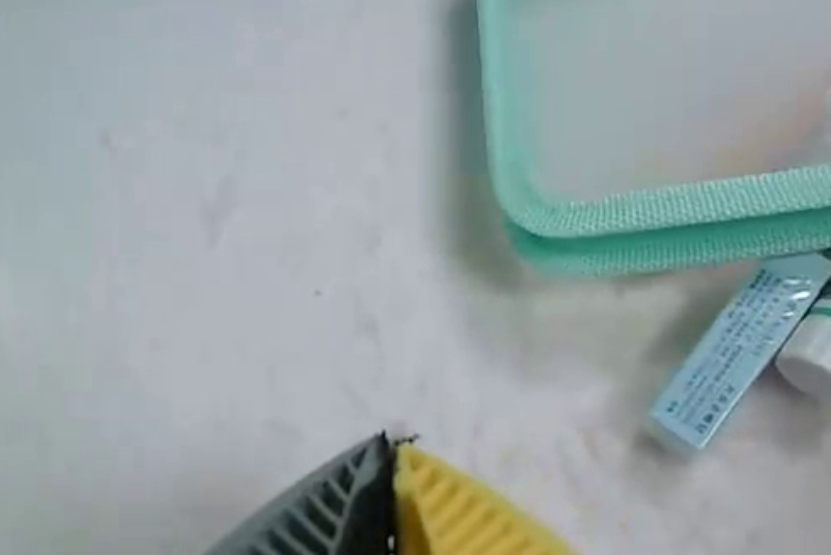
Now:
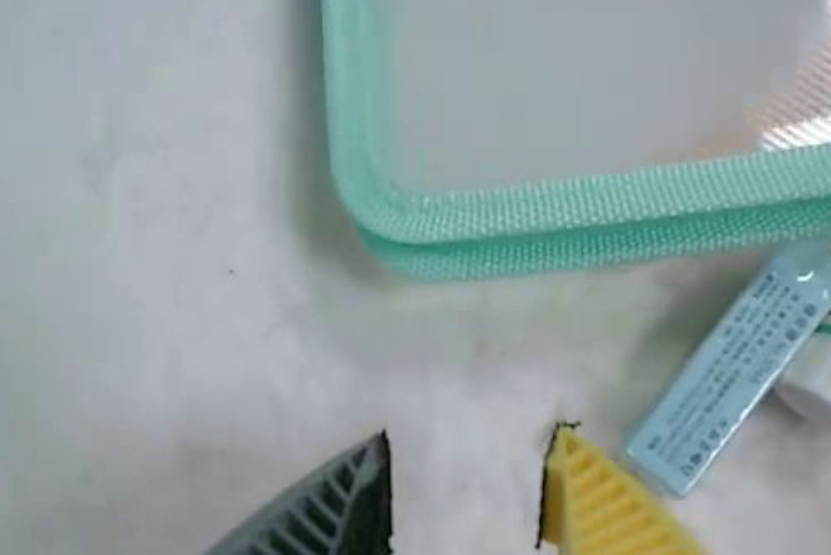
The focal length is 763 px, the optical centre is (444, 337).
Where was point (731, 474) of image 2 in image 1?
[746, 443]
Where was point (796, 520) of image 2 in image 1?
[806, 480]
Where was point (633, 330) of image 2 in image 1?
[654, 327]
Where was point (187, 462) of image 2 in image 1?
[281, 450]
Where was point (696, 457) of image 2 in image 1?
[708, 417]
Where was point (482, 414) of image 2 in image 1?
[527, 402]
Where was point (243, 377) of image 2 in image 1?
[327, 380]
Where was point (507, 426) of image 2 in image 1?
[549, 411]
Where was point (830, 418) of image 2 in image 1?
[825, 384]
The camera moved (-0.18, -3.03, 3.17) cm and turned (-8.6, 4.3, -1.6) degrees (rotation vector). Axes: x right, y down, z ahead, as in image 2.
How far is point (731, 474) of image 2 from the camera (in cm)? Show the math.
In image 1: (746, 443)
Lens distortion: small
With the camera's turn undone = (746, 443) rotated by (8.6, -4.3, 1.6) degrees = (677, 334)
Disparity in y = 334 - 474 = -140 px
Pixels from centre = 334 - 337 = -3 px
Depth = (focal length * move down - pixels from centre * move ahead) / disparity = (763 * (-3.03) - (-3) * 3.17) / (-140) = (-2311.89 - (-9.51)) / (-140) = -2302.38 / (-140) = 16.4 cm
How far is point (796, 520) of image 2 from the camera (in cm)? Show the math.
In image 1: (806, 480)
Lens distortion: small
With the camera's turn undone = (806, 480) rotated by (8.6, -4.3, 1.6) degrees = (730, 370)
Disparity in y = 370 - 520 = -150 px
Pixels from centre = 370 - 337 = 33 px
Depth = (focal length * move down - pixels from centre * move ahead) / disparity = (763 * (-3.03) - 33 * 3.17) / (-150) = (-2311.89 - 104.61) / (-150) = -2416.5 / (-150) = 16.1 cm
